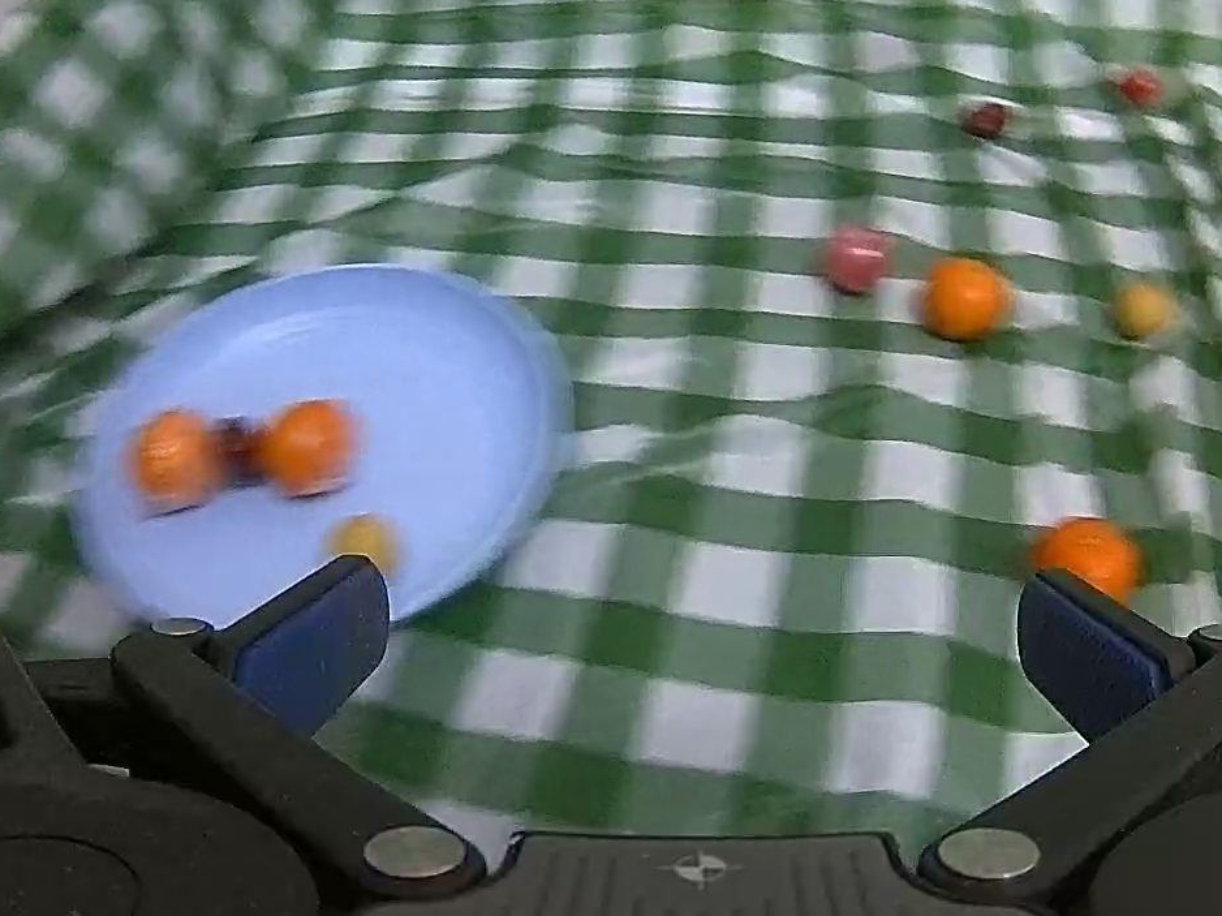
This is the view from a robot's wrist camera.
the large round orange @ (962, 295) grip opening - 3.8 centimeters
the large round orange @ (962, 295) camera range - 42.3 centimeters
viewer distance to the light blue plate @ (455, 388) - 39.6 centimeters
